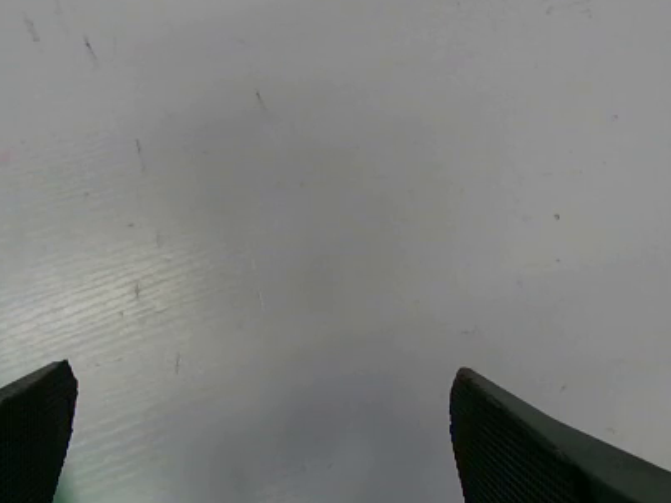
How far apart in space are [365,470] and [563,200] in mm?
171

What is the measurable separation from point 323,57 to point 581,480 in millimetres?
283

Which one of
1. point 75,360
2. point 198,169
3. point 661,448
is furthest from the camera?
point 661,448

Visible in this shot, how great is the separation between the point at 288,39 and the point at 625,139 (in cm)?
18.4

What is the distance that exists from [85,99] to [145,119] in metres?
0.03

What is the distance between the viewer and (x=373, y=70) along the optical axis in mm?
339

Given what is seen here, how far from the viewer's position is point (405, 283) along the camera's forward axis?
32.7 cm

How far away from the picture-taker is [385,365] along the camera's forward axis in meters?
0.32

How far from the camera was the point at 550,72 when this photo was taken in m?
0.36

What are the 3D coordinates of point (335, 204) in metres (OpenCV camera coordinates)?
(0.000, -0.023, 0.326)

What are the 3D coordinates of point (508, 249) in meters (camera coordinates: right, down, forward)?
(0.087, -0.001, 0.339)

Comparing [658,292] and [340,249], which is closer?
[340,249]

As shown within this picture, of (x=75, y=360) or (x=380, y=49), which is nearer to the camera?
(x=75, y=360)

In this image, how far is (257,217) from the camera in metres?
0.32

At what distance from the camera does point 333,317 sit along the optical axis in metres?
0.32

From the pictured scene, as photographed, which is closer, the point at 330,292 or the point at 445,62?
the point at 330,292

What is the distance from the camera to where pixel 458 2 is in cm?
35.3

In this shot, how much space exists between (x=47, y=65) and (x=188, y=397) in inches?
6.81

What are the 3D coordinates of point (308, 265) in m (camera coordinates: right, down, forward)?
(-0.013, 0.007, 0.319)

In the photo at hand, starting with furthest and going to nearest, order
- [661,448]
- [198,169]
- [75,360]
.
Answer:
[661,448] → [198,169] → [75,360]

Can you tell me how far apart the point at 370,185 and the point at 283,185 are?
43 mm

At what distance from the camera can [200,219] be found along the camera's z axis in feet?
1.03

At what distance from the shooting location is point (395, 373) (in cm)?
32.0
